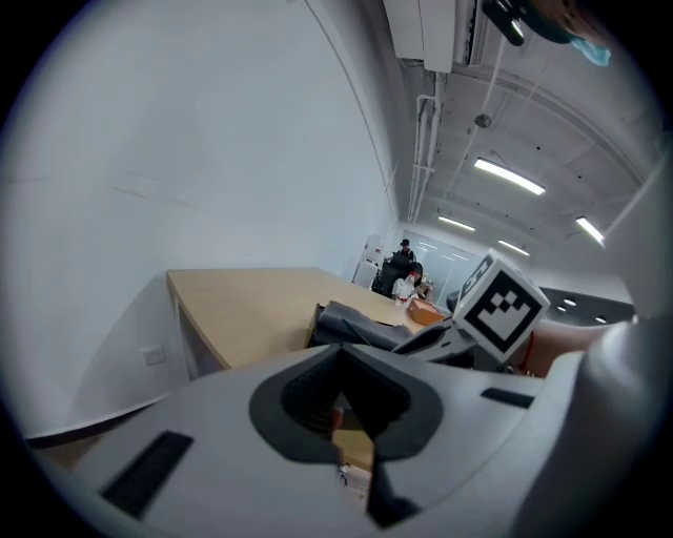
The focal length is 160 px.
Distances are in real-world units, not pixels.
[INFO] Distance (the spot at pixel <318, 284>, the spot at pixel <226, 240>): 18.8 inches
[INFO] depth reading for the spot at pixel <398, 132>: 75.3 inches
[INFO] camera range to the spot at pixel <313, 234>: 43.8 inches
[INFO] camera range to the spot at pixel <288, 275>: 31.7 inches
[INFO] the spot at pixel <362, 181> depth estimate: 58.8 inches
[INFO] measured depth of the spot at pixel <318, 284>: 32.5 inches
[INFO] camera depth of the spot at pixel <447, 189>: 141.6 inches
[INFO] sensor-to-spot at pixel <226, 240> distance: 22.0 inches
